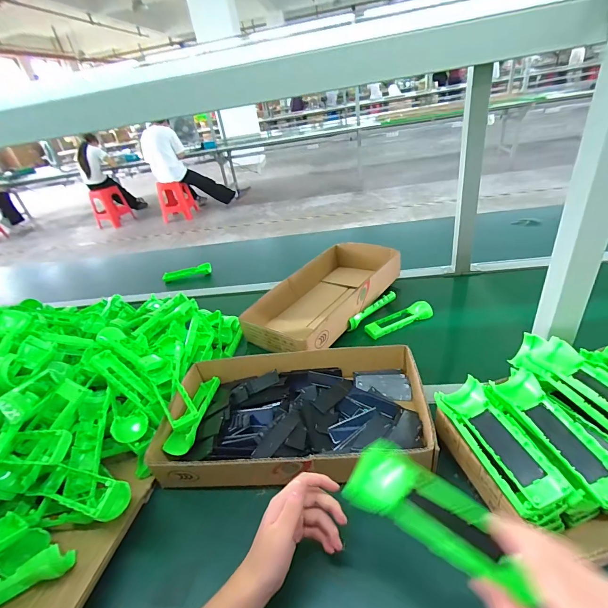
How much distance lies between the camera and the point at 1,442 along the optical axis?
17.93 inches

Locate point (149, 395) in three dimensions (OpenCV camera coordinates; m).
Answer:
(-0.276, 0.163, 0.600)

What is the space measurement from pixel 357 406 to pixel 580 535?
312 millimetres

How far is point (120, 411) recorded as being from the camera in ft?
1.937

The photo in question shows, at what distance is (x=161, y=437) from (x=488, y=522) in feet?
1.524

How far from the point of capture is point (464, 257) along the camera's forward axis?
0.929 m

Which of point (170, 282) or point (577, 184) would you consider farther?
point (170, 282)

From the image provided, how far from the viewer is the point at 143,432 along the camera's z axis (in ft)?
1.782

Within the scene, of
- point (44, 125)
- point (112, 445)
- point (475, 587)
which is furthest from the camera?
point (112, 445)

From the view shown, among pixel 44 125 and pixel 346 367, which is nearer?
pixel 44 125

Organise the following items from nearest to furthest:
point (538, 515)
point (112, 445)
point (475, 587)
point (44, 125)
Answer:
point (475, 587) → point (538, 515) → point (44, 125) → point (112, 445)

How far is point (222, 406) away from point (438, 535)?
390 mm

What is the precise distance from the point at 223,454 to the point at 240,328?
0.353m

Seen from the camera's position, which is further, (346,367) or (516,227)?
(516,227)

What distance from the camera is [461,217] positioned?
85.6 cm

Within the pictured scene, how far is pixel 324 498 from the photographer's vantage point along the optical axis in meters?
0.414

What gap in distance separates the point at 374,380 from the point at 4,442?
565mm

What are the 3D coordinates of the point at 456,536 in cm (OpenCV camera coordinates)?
(13.4, 20.5, 29.6)

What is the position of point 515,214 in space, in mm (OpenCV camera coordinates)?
(745, -316, 1186)

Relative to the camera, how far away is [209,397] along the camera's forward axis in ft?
2.078

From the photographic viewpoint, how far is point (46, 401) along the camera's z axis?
515 mm

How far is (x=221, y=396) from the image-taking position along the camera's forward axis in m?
0.632

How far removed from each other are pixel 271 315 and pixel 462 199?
0.561 meters
